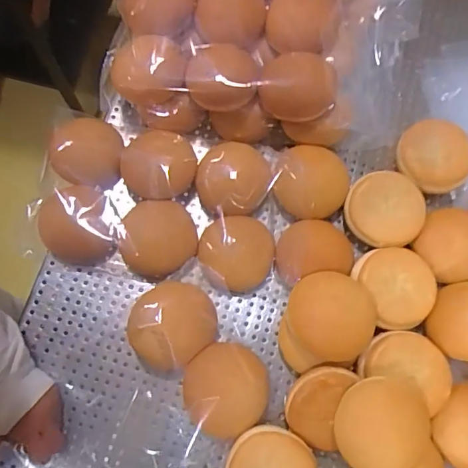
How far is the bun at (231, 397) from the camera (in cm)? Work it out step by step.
Endpoints: (225, 342), (225, 440)
True size ≈ 11.2 cm
Size in the image = 440 - 342 = 98 px
Focal length ≈ 450 px
Distance = focal length · true size / size in the image = 450 · 11.2 / 98 = 51.4 cm
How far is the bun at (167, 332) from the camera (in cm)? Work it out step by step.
Endpoints: (171, 280), (171, 371)
True size ≈ 10.8 cm
Size in the image = 371 - 280 = 91 px
Distance = focal length · true size / size in the image = 450 · 10.8 / 91 = 53.4 cm
